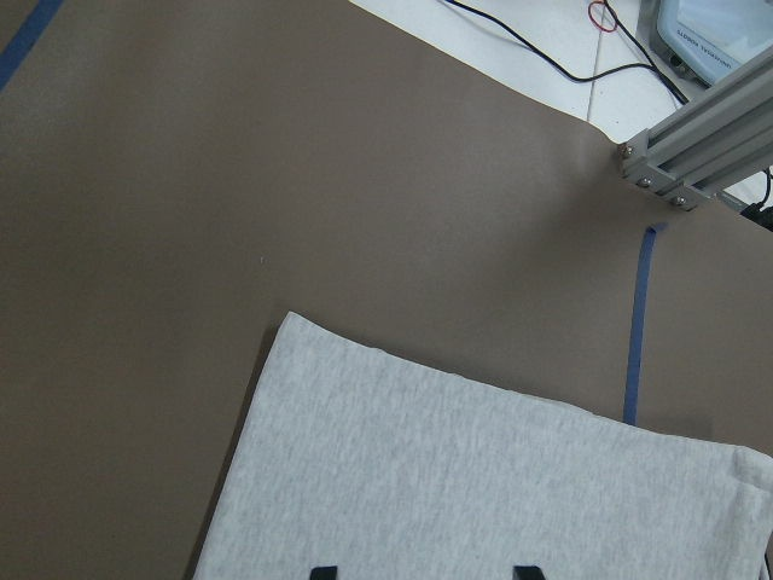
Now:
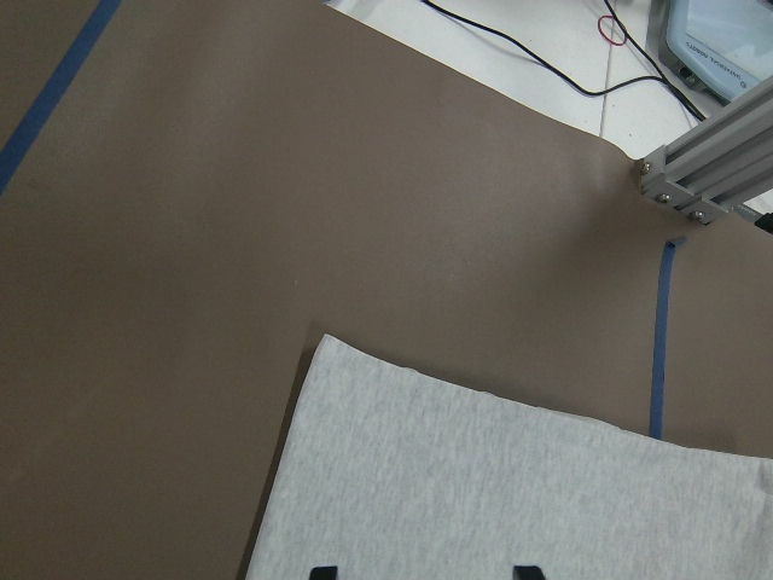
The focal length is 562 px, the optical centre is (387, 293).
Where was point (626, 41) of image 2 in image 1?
[616, 28]
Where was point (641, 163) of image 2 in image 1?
[624, 147]
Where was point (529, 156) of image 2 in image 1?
[508, 137]
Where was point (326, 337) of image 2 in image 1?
[290, 315]
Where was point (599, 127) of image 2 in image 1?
[586, 114]
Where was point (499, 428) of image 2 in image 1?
[467, 411]
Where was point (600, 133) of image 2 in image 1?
[587, 119]
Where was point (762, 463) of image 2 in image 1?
[736, 450]
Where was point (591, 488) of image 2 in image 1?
[560, 473]
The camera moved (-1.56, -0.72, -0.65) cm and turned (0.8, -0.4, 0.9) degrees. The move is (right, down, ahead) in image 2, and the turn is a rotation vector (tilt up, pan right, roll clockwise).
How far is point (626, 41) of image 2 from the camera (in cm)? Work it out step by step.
In image 1: (616, 28)
Lens distortion: small
Corrected for the turn = (616, 28) rotated by (-0.8, 0.4, -0.9) degrees = (615, 33)
Parallax in x = 615 - 626 = -11 px
Pixels from centre = 615 - 387 = 228 px
Depth = (focal length × move right - pixels from centre × move ahead) / parallax = (562 × (-1.56) - 228 × (-0.65)) / (-11) = (-876.72 - (-148.2)) / (-11) = -728.52 / (-11) = 66.2 cm
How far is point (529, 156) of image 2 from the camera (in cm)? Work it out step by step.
In image 1: (508, 137)
Lens distortion: small
Corrected for the turn = (508, 137) rotated by (-0.8, 0.4, -0.9) degrees = (509, 143)
Parallax in x = 509 - 529 = -20 px
Pixels from centre = 509 - 387 = 122 px
Depth = (focal length × move right - pixels from centre × move ahead) / parallax = (562 × (-1.56) - 122 × (-0.65)) / (-20) = (-876.72 - (-79.3)) / (-20) = -797.42 / (-20) = 39.9 cm
